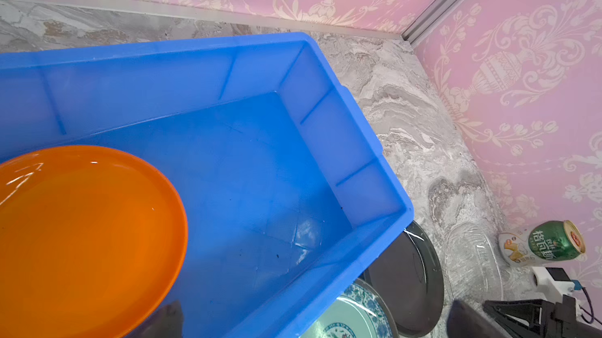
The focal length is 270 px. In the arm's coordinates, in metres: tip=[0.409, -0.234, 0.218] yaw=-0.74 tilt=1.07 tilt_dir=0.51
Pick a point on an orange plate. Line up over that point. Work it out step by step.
Orange plate: at (58, 239)
Where the gripper would land: (199, 325)
Gap right in the picture ≈ -0.114 m
Gap up in the picture ≈ 0.053 m
Picture right, in the arm's axes = (cos(yaw), sin(yaw)) = (cos(-0.74), sin(-0.74)) = (0.738, -0.674)
Picture up, in the arm's axes = (-sin(yaw), cos(yaw)) = (0.674, 0.738)
Move = gap right × picture right + gap up × picture up = -0.114 × (0.738, -0.674) + 0.053 × (0.674, 0.738) = (-0.048, 0.116) m
New position = tip + move = (0.409, -0.234) + (-0.048, 0.116) = (0.361, -0.118) m
Length of the move = √((-0.048)² + 0.116²) = 0.126 m
Lined up before moving (within 0.02 m)? 0.126 ≥ 0.02, so no
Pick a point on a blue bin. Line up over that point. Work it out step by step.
Blue bin: at (237, 112)
Where the gripper would land: (199, 325)
Gap right in the picture ≈ 0.004 m
Gap up in the picture ≈ 0.220 m
Picture right, in the arm's axes = (cos(yaw), sin(yaw)) = (cos(-0.74), sin(-0.74)) = (0.738, -0.674)
Picture up, in the arm's axes = (-sin(yaw), cos(yaw)) = (0.674, 0.738)
Move = gap right × picture right + gap up × picture up = 0.004 × (0.738, -0.674) + 0.220 × (0.674, 0.738) = (0.151, 0.160) m
New position = tip + move = (0.409, -0.234) + (0.151, 0.160) = (0.560, -0.074) m
Length of the move = √(0.151² + 0.160²) = 0.220 m
Lined up before moving (within 0.02 m)? 0.220 ≥ 0.02, so no
